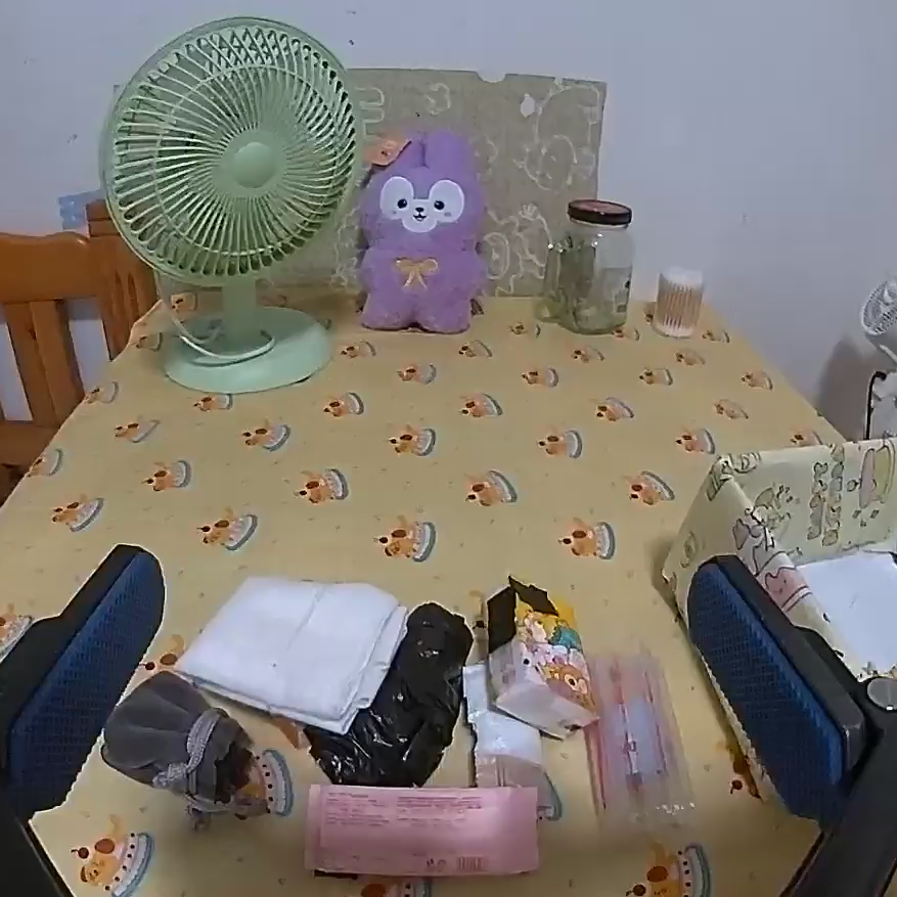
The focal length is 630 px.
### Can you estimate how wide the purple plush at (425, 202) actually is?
around 125 millimeters

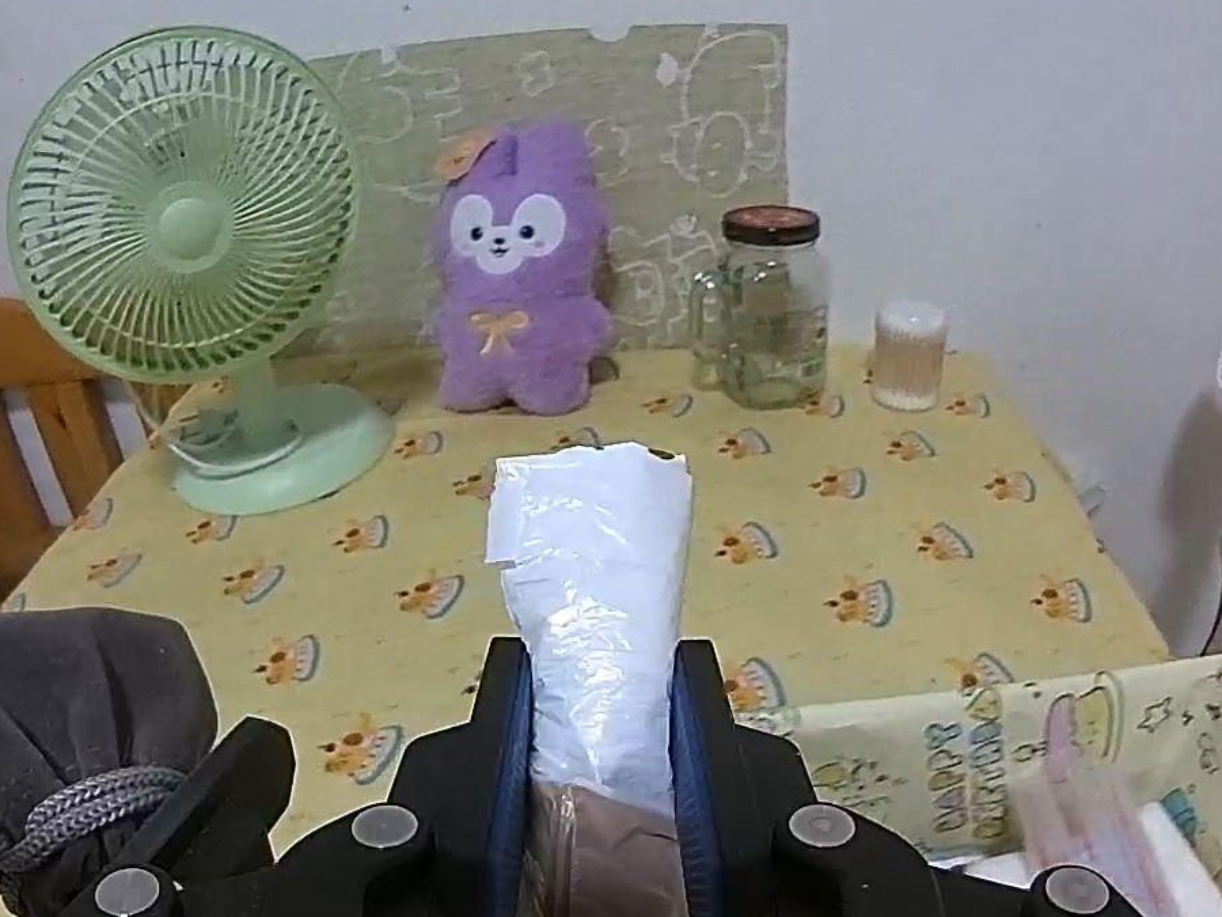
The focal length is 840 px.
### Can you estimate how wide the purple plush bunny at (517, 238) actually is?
around 120 millimeters

